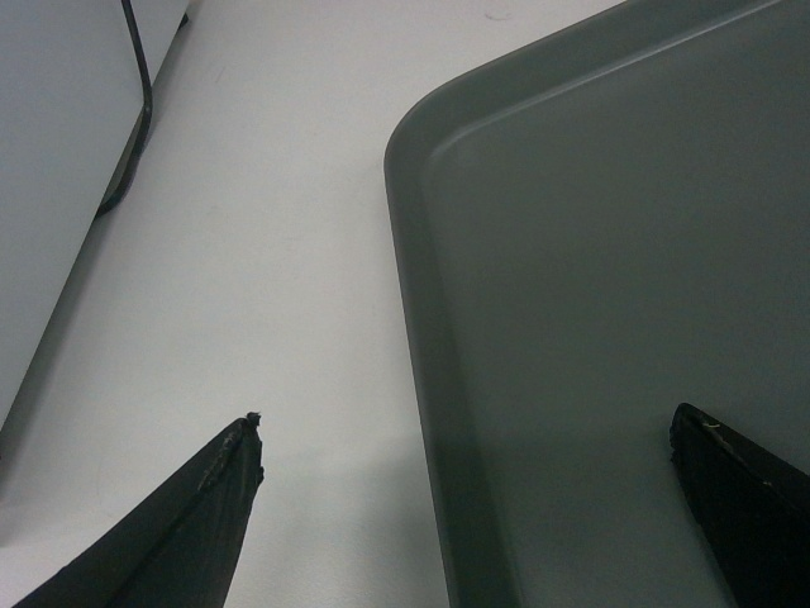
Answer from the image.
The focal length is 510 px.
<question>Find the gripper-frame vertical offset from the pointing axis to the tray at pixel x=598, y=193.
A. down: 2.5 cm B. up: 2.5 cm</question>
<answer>B</answer>
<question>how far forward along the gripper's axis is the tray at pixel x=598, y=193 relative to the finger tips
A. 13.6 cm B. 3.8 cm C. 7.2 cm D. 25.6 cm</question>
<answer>C</answer>
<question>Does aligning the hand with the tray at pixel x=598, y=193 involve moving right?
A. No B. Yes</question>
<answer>B</answer>
